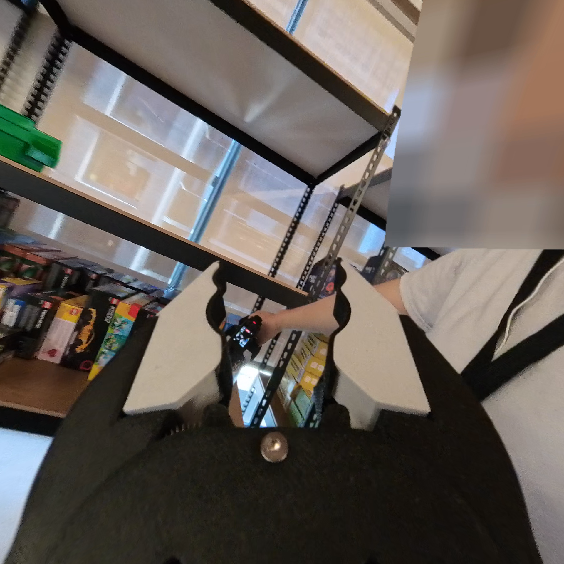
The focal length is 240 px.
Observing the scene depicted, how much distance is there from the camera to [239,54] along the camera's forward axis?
0.723 metres

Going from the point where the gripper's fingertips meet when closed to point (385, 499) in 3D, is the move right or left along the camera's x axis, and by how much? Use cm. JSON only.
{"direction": "right", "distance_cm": 1.9}

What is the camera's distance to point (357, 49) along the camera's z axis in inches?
50.21

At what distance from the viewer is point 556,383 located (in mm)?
217

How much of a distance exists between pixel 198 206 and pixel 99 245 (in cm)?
47.9

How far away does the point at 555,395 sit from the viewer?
0.215 metres

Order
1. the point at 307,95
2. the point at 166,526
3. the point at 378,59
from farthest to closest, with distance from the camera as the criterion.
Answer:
the point at 378,59 → the point at 307,95 → the point at 166,526

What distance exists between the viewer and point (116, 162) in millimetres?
1065

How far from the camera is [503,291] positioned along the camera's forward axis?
0.303m

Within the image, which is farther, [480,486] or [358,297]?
[358,297]

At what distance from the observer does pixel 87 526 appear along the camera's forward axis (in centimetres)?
4.0

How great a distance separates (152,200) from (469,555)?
1330 mm

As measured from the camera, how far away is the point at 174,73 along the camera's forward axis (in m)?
0.953

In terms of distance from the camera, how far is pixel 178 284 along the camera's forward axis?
1191 millimetres

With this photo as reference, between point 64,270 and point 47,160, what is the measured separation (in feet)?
1.320

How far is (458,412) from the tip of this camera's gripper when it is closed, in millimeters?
114

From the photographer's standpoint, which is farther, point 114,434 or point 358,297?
point 358,297

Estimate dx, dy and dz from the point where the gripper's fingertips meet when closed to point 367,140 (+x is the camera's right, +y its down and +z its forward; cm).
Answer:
(30.8, -49.6, 70.2)

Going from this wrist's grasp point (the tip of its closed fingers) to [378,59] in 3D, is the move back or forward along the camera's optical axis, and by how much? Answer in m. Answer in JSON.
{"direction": "forward", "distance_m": 1.159}

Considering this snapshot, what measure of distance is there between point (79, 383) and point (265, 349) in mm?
824

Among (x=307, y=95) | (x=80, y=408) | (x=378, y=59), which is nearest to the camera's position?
(x=80, y=408)

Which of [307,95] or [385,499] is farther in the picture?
[307,95]

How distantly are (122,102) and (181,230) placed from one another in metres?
0.590

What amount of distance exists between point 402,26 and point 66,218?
1957 mm

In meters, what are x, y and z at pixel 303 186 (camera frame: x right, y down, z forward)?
(0.115, -0.524, 1.293)

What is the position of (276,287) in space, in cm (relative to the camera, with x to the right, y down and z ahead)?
(-1.7, 1.7, 68.8)

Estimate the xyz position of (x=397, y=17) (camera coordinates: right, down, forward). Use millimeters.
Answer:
(613, -1404, 1255)
